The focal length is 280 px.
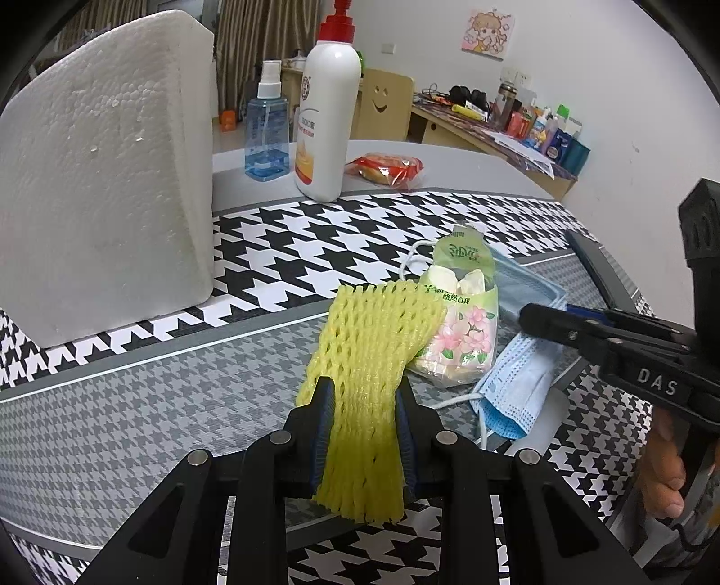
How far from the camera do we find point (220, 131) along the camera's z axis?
2.239m

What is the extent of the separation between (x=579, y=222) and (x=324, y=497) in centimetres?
56.6

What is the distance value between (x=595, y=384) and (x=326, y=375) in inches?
8.44

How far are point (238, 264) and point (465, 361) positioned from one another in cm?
15.4

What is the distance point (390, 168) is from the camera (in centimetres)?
25.8

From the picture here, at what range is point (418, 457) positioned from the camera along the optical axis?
71mm

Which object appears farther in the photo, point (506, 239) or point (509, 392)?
point (506, 239)

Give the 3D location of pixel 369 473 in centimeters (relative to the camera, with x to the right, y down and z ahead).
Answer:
(0.3, 6.3, 9.7)

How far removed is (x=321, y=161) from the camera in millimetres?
199

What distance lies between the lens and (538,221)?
0.315 metres

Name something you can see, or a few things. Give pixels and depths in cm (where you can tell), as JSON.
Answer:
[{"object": "green floral tissue pack", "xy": [458, 333], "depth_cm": 13.9}, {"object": "yellow foam net sleeve", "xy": [373, 355]}, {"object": "red snack packet", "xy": [386, 166], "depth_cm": 25.9}, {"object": "blue spray bottle", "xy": [266, 131], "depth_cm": 21.0}, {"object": "white foam block", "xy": [104, 179]}, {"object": "blue face mask", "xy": [517, 386], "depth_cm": 12.6}]

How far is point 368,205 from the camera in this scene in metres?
0.242

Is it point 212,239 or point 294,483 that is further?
point 212,239

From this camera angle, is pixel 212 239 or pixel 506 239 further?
pixel 506 239

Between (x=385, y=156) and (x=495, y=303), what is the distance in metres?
0.215

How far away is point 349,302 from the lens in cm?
14.5

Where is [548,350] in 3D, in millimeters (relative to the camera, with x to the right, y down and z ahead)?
(110, 22, 137)

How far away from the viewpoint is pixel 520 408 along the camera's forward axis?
0.120 meters
